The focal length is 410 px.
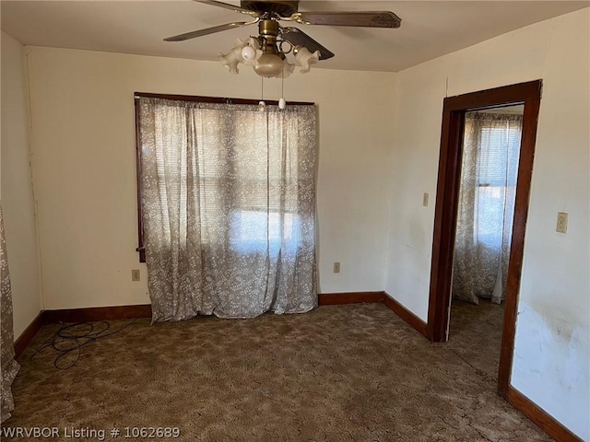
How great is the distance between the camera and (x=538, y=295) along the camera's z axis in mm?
2340

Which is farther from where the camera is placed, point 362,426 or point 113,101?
point 113,101

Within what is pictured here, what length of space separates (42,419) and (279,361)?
4.85 feet

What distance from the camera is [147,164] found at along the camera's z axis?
3451mm

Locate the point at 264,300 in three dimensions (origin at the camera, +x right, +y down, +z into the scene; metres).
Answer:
(-0.29, 0.75, 3.83)

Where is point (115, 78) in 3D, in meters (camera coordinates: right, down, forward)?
(-1.48, -1.18, 3.38)

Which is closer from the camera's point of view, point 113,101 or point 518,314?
point 518,314

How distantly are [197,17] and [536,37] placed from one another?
1935mm

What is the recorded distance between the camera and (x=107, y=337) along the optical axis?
329 cm

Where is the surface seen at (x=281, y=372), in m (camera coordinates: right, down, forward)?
(-0.09, 1.05, 2.84)

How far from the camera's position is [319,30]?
8.34ft

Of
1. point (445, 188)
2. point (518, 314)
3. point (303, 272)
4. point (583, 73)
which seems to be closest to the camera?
point (583, 73)

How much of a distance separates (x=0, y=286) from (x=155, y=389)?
1084 mm

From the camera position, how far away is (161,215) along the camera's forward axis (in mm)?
3520

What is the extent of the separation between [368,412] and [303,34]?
6.98ft

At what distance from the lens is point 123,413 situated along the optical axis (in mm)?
2350

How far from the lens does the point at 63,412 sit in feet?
7.64

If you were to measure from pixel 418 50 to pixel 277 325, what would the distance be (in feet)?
8.22

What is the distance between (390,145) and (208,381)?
2703mm

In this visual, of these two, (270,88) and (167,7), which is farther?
(270,88)

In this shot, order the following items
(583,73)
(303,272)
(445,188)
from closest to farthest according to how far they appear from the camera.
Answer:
(583,73)
(445,188)
(303,272)

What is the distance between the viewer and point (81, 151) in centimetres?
339

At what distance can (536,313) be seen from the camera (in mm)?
2352
